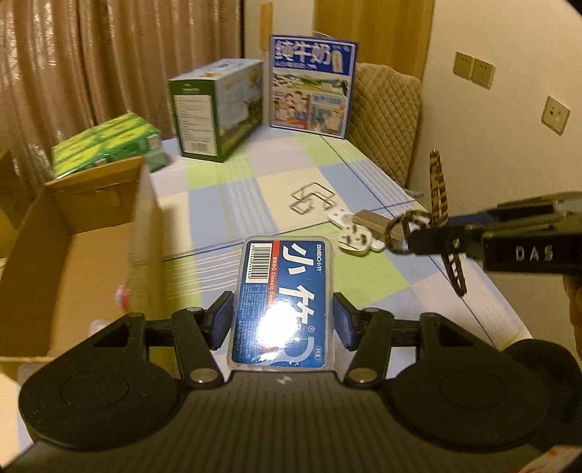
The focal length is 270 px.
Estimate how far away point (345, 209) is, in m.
0.505
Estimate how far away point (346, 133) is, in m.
0.710
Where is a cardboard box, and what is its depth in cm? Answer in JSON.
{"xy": [217, 100], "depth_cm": 50.9}
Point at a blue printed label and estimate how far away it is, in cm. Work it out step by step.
Pixel: (279, 322)
Endpoints: (238, 301), (326, 304)
Apparent size = √((326 − 238)² + (304 − 301)²) = 88 px
True size ≈ 4.7 cm
Depth = focal length × true size / apparent size = 270 × 4.7 / 88 = 14.4 cm
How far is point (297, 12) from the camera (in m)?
0.664
